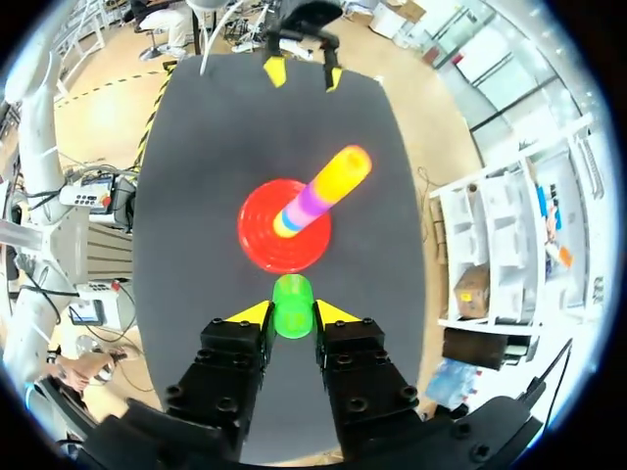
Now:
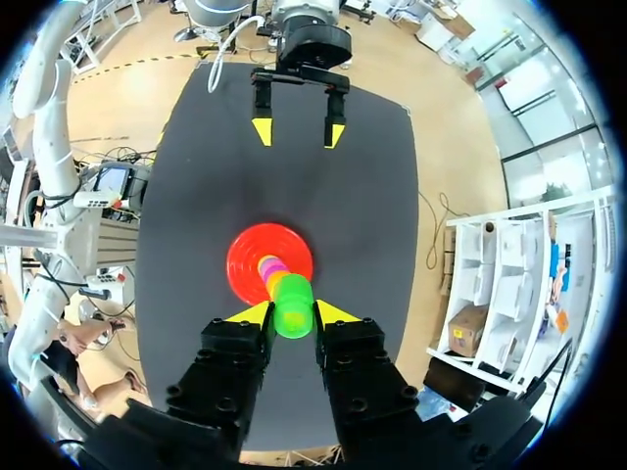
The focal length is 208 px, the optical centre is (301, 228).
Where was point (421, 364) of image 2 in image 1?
[435, 338]
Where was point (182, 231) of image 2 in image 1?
[184, 205]
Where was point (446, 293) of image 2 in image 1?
[444, 261]
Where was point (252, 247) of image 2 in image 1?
[263, 205]
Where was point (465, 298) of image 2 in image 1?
[464, 261]
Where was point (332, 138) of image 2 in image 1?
[333, 80]
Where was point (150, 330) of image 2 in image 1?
[156, 331]
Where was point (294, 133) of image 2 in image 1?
[284, 104]
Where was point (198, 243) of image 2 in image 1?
[203, 214]
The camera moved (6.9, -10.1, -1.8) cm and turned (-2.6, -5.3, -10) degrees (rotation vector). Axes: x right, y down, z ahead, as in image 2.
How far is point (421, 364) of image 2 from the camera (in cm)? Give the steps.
Match in image 1: (435, 338)
Lens distortion: too large to triangulate
Depth by eye ≈ 124.4 cm
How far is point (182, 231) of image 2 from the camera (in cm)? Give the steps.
Match in image 1: (184, 205)
Lens distortion: too large to triangulate
Depth by eye ≈ 38.0 cm
